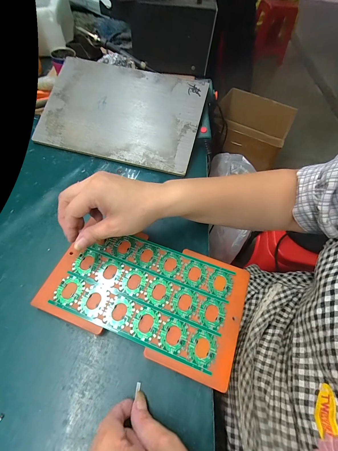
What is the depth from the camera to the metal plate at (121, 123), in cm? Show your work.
Opposite edges: (50, 95), (198, 130)
Real size across the line of sight: about 29.4 cm
Apparent size = sqrt((198 - 50)^2 + (130 - 95)^2) = 152 px
Focal length: about 220 px
Distance from the camera = focal length * real size / apparent size = 220 * 29.4 / 152 = 42.6 cm
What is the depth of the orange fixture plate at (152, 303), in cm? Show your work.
Opposite edges: (53, 268), (235, 351)
Real size across the line of sight: about 25.2 cm
Apparent size = sqrt((235 - 53)^2 + (351 - 268)^2) = 200 px
Distance from the camera = focal length * real size / apparent size = 220 * 25.2 / 200 = 27.7 cm
